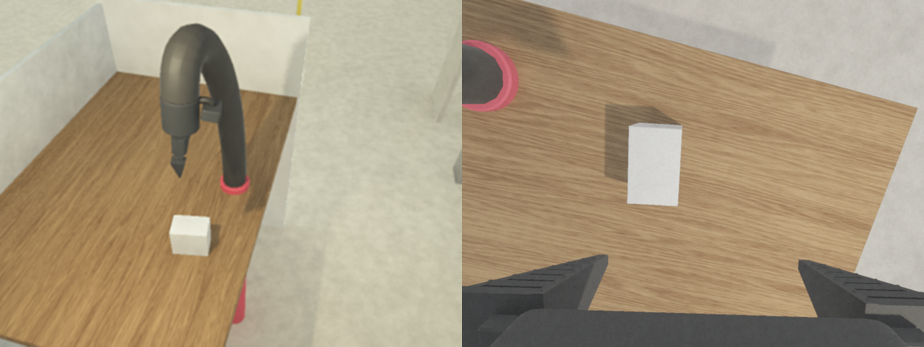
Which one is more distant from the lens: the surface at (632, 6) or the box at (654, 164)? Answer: The surface at (632, 6) sits farther back.
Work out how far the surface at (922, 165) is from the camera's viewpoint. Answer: That's 1310 mm.
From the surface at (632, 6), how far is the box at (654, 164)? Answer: That's roughly 1009 mm.
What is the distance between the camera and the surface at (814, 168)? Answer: Approximately 461 mm.
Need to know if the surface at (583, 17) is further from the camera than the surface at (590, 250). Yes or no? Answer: No
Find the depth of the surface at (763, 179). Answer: 463 mm.
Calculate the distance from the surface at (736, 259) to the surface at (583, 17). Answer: Roughly 411 mm in a straight line.
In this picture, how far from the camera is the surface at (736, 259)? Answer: I'd estimate 489 mm.
